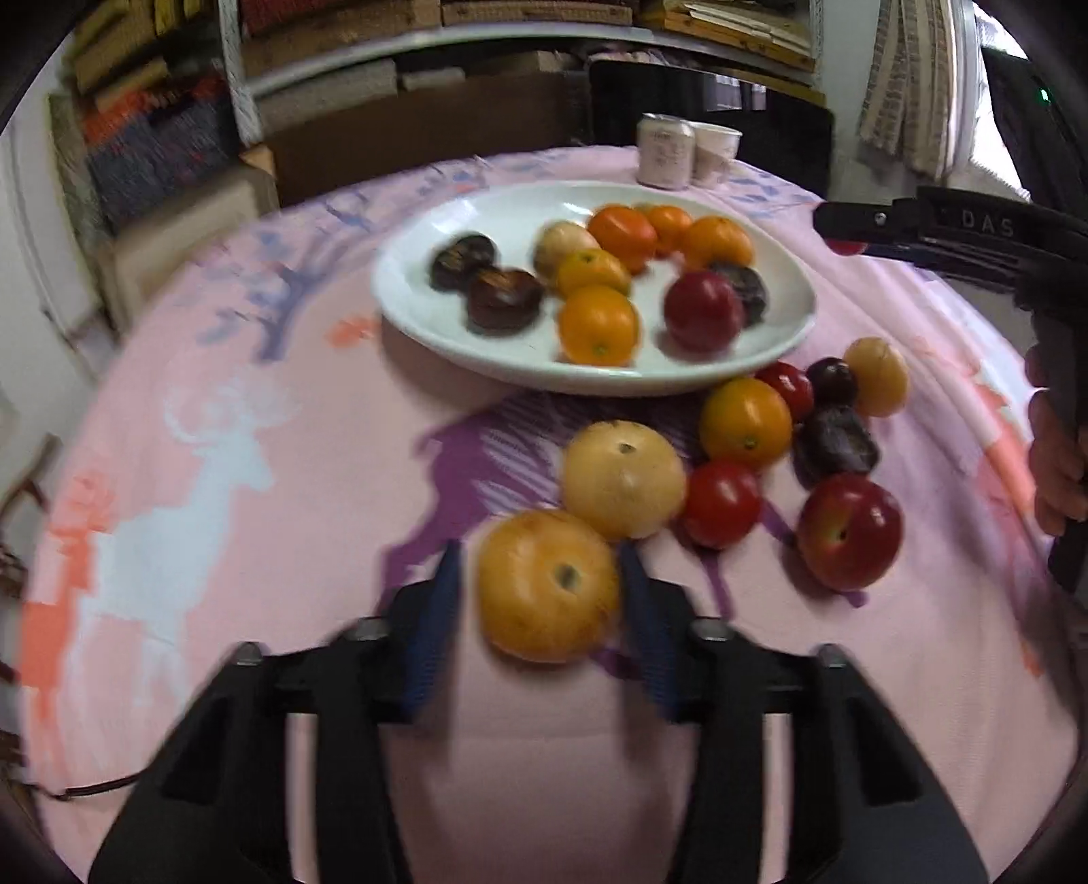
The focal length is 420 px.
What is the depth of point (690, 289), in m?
0.17
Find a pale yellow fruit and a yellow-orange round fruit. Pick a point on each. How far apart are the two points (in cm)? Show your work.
Pale yellow fruit: pixel (623, 480), depth ≈ 11.9 cm
Yellow-orange round fruit: pixel (548, 596), depth ≈ 10.1 cm
Difference in the image plane ≈ 3.5 cm
Depth difference = 11.9 - 10.1 = 1.8 cm
Distance = √(difference in the image plane² + depth difference²) = √(3.5² + 1.8²) = 3.9 cm
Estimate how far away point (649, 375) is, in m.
0.14
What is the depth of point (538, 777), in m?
0.09
